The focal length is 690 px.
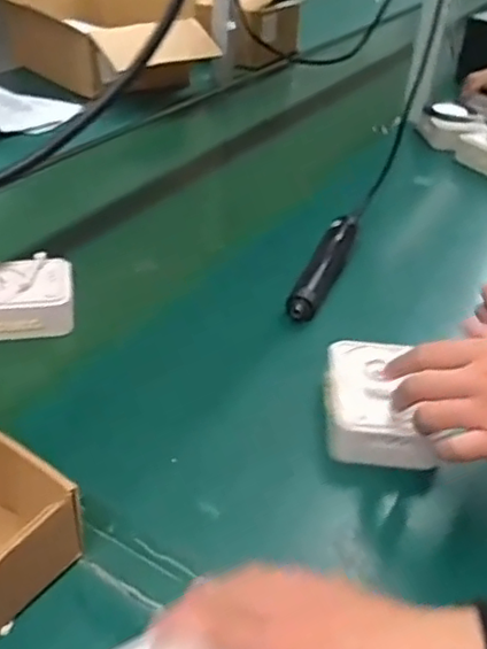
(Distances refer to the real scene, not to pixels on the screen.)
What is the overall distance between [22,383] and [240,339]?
284 millimetres

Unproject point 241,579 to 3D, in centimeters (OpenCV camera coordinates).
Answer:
(-0.1, 15.0, 40.6)

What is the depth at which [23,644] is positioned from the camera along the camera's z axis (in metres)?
0.458

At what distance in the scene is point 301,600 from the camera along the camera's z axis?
0.390 m

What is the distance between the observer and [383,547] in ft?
1.949

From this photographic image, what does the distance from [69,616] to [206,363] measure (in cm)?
44.9

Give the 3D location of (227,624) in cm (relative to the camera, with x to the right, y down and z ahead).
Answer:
(-0.9, 16.8, 38.7)

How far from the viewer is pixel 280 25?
165.3 centimetres

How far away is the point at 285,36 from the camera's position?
5.534 feet

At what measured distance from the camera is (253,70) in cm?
155.9

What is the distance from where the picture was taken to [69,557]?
0.501 metres

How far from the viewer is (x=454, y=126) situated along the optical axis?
48.07 inches

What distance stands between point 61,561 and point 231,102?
1319 mm

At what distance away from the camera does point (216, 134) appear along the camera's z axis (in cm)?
160.2

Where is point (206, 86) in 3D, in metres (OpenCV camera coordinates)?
(-0.086, -0.537, 1.568)

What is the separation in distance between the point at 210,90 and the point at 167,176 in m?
0.230
